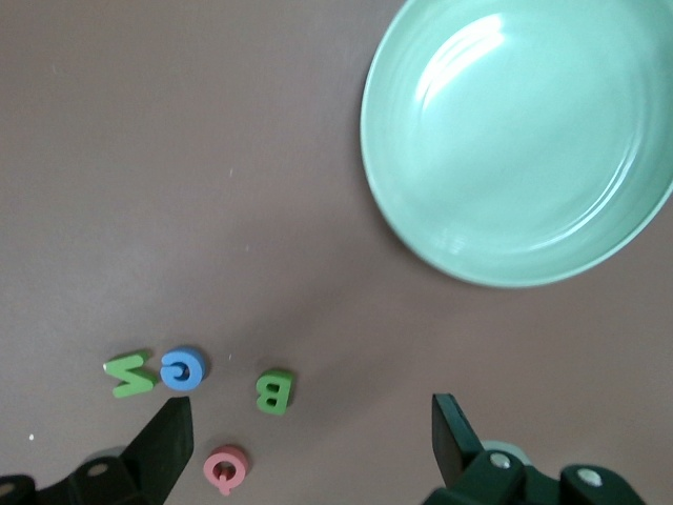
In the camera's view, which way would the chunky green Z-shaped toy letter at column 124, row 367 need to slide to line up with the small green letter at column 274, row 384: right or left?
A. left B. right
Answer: B. right
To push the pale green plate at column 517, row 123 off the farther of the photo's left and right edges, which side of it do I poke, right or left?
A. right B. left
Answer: A. right
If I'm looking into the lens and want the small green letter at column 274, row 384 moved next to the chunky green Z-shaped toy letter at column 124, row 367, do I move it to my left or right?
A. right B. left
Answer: A. right
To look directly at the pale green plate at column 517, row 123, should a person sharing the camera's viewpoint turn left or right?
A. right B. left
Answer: A. right
